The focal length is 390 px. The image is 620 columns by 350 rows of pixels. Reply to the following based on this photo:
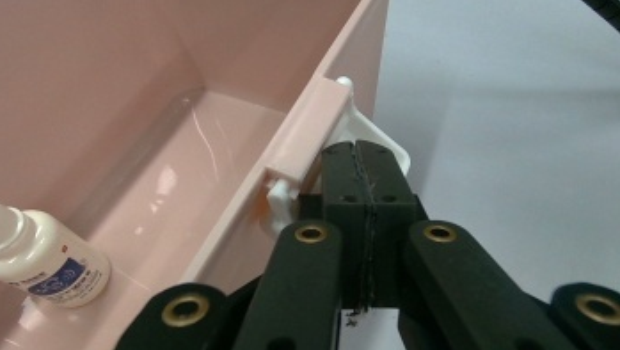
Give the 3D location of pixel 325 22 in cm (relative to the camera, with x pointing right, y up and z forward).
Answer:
(0.8, 7.8, 19.7)

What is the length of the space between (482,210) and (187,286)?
0.642 ft

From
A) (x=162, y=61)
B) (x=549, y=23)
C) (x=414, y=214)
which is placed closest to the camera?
(x=414, y=214)

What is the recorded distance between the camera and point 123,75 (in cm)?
23.8

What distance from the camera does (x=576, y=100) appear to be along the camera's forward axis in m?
0.26

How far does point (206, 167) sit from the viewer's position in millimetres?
247

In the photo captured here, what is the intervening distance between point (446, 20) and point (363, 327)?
26.2 centimetres

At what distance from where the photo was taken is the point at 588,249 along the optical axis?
201mm

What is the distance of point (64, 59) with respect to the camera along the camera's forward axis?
8.06 inches

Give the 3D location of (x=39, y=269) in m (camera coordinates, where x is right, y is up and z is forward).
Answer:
(-0.112, -0.039, 0.165)

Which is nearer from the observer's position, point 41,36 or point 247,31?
point 41,36

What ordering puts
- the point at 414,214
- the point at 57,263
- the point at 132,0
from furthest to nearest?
the point at 132,0, the point at 57,263, the point at 414,214

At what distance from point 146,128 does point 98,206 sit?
0.06m

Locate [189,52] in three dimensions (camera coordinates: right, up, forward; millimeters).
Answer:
(-80, 81, 261)

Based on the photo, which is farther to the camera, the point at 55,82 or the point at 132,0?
the point at 132,0

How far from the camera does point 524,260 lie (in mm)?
200

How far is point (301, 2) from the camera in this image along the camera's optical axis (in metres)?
0.20

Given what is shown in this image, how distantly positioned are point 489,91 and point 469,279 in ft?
0.81

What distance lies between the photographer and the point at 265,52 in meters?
0.23

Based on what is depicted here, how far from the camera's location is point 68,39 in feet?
0.67

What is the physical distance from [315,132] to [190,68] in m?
0.21

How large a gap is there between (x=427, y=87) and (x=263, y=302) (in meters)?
0.25
